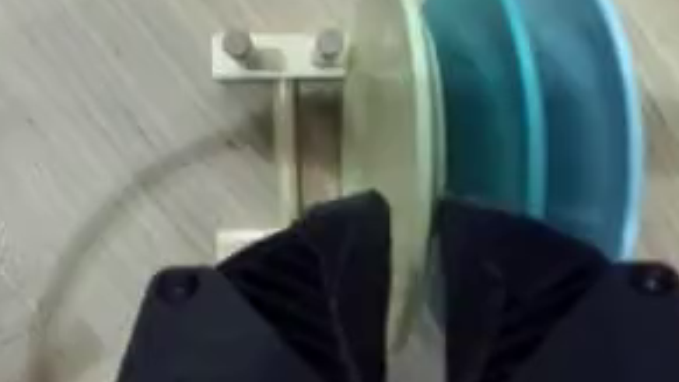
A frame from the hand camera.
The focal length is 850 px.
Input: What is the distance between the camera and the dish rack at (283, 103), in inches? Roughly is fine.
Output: 12 inches
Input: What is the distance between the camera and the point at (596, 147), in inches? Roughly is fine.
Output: 8 inches
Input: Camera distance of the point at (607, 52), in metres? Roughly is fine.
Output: 0.20 metres
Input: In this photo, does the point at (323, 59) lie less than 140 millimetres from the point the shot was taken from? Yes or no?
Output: no
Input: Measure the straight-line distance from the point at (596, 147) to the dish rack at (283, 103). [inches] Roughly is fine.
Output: 5 inches
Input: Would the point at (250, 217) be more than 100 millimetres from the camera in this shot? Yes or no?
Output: yes
